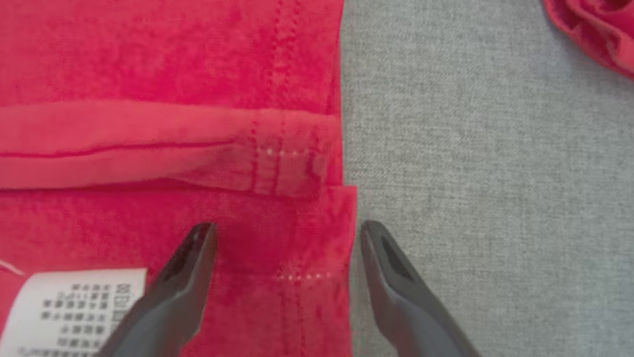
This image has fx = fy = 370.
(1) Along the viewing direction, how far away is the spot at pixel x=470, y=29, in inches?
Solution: 4.8 in
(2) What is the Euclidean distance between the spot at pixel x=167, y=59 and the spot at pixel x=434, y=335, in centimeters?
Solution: 9.5 cm
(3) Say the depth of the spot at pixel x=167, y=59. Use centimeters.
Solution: 10.0 cm
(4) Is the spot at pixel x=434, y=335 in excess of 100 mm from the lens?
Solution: no
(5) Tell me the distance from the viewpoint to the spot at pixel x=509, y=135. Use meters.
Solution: 0.118 m
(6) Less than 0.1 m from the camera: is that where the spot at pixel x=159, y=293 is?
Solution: yes
